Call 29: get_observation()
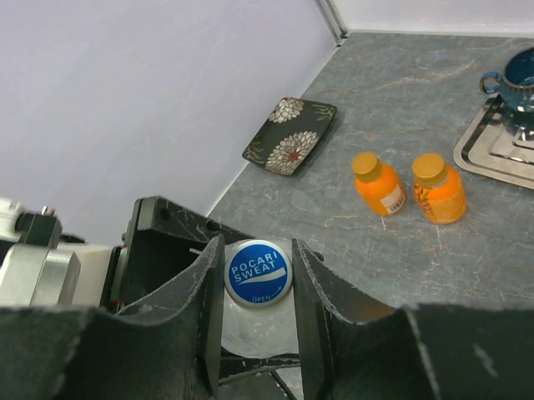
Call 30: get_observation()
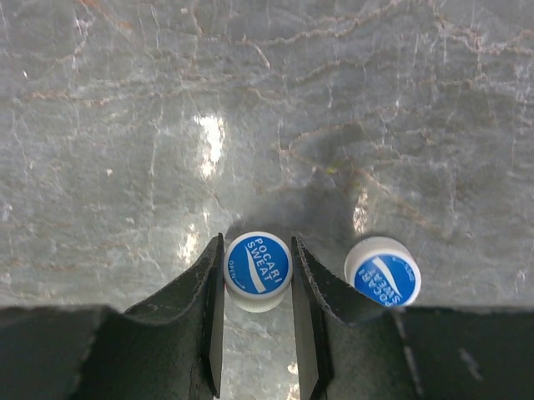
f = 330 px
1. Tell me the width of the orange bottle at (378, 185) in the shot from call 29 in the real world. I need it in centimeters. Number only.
6.1
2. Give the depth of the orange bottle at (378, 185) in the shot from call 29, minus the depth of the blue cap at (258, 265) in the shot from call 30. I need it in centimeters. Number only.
35.4
